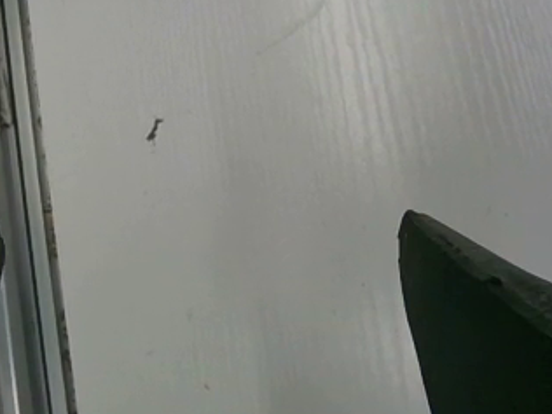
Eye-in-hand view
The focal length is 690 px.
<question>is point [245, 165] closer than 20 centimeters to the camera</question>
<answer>No</answer>
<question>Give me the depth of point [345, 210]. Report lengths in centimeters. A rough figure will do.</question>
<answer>About 27 centimeters</answer>
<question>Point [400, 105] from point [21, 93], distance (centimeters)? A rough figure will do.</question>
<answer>About 21 centimeters</answer>
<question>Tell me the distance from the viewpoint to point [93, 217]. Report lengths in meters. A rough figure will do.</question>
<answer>About 0.33 meters</answer>
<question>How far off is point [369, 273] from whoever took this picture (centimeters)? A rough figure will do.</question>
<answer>About 27 centimeters</answer>
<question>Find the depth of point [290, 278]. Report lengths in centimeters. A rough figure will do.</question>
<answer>About 28 centimeters</answer>
